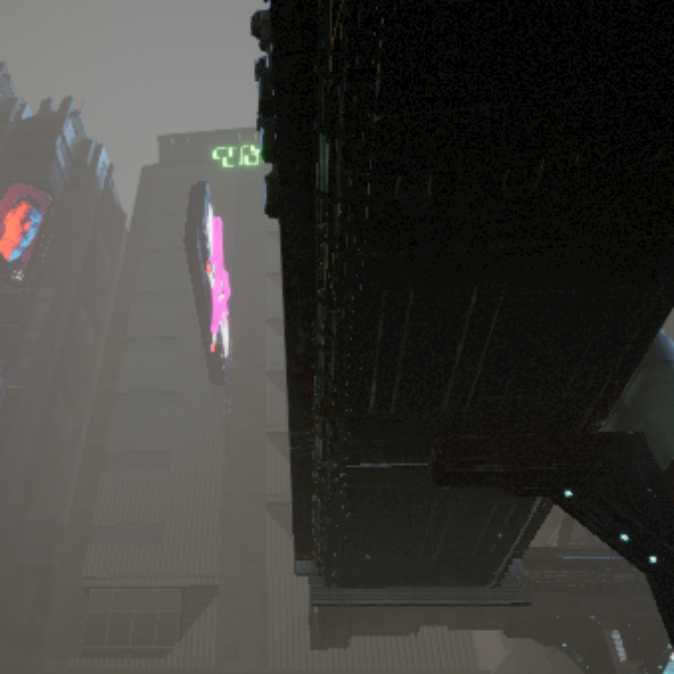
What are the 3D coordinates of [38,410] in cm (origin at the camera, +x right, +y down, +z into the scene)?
(-2480, 597, 4921)

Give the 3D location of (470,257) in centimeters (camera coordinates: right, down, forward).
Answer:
(163, -96, 894)

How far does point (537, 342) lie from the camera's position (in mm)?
10209

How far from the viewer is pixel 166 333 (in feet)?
175

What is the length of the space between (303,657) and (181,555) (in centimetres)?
1008

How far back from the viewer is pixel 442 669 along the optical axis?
115ft

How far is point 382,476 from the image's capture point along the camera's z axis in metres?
12.6

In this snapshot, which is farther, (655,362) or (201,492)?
(201,492)

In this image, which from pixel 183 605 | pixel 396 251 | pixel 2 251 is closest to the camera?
pixel 396 251

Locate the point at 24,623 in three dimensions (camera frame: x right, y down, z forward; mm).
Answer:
(-20829, 19081, 37560)

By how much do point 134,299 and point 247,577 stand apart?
107ft

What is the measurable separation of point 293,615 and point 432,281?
1293 inches

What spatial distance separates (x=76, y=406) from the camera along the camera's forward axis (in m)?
56.2

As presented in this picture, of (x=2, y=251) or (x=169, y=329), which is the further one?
(x=2, y=251)

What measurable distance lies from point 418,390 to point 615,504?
3.59 metres

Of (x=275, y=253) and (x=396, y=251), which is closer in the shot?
(x=396, y=251)

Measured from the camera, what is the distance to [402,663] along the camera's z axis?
115 ft

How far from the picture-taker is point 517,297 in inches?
375

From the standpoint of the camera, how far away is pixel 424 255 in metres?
8.84

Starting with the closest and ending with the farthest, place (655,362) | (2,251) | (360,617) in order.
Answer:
(655,362) < (360,617) < (2,251)

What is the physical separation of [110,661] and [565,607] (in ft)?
82.4

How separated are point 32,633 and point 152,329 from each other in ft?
86.5

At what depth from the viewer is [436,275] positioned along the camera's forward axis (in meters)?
9.10
